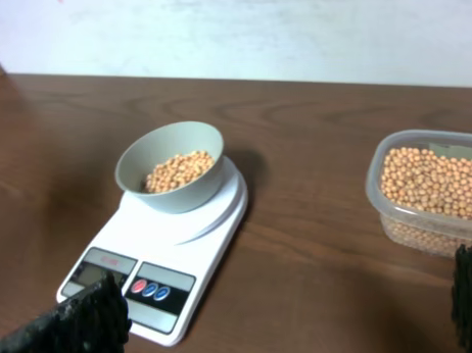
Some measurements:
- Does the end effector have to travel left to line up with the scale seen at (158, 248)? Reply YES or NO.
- YES.
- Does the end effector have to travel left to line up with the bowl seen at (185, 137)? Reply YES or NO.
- YES.
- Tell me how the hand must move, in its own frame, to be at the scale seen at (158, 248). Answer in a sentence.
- In the gripper frame, the offset from the fingertips to the scale seen at (158, 248) is 127 mm left, 145 mm down and 215 mm forward.
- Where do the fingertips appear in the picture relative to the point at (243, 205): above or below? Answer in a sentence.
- The fingertips appear below the point at (243, 205) in the picture.
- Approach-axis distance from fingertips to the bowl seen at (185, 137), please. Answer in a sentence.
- In the pointing direction, the distance still to close between the jaws and the bowl seen at (185, 137) is 319 mm.
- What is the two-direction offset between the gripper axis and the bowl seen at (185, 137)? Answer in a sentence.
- To center the bowl seen at (185, 137) on the tool axis, the gripper moves 115 mm left and 55 mm down.
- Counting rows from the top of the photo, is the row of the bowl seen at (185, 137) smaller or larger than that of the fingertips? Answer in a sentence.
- The row number is smaller for the bowl seen at (185, 137).
